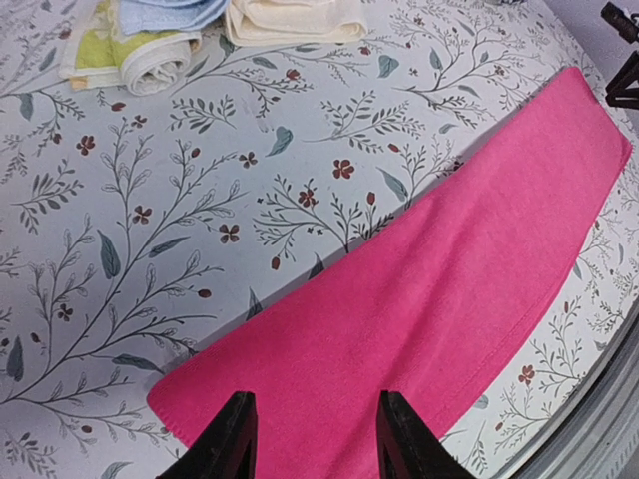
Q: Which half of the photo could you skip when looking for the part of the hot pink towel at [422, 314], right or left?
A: Left.
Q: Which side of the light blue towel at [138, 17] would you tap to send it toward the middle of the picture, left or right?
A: Left.
